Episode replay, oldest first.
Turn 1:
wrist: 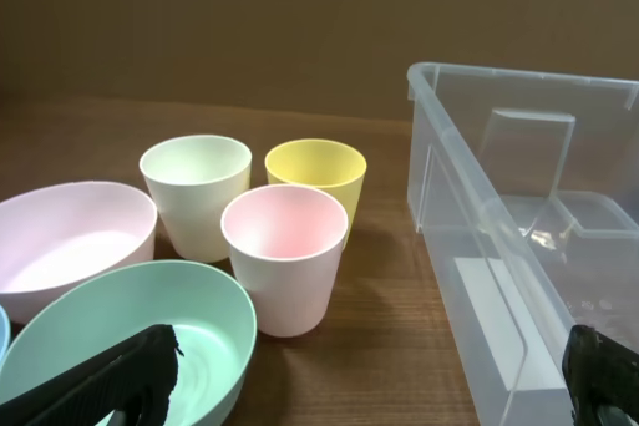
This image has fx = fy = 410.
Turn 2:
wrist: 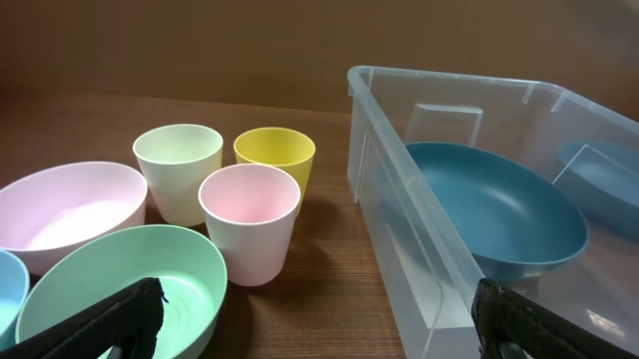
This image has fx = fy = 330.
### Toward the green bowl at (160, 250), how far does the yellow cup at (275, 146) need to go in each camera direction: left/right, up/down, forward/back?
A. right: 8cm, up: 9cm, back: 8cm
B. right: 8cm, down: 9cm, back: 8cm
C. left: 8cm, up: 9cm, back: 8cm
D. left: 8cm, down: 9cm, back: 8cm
D

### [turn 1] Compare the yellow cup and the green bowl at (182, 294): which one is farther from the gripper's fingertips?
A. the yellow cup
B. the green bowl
A

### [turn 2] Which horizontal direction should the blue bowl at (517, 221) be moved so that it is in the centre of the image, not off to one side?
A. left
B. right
A

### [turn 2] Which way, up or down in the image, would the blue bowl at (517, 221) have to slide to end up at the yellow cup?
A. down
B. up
B

